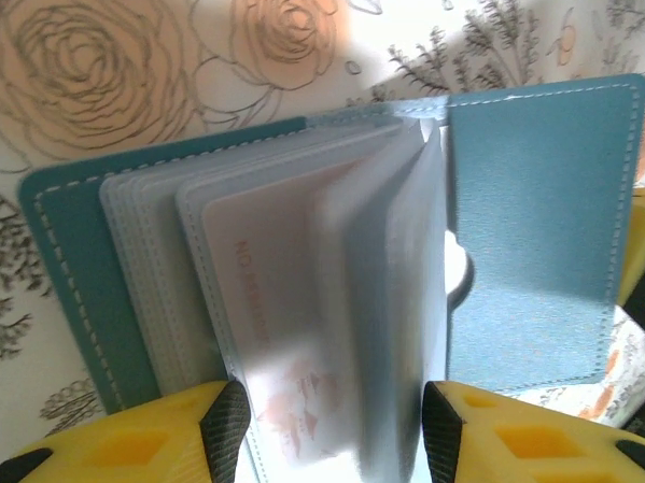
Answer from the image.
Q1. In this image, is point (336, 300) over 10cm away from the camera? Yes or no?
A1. No

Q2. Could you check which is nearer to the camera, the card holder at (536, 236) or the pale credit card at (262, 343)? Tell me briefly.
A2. The pale credit card is closer to the camera.

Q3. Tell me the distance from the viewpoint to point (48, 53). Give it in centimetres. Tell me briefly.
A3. 7.0cm, roughly.

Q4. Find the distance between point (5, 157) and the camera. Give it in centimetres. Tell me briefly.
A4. Close to 7.1cm.

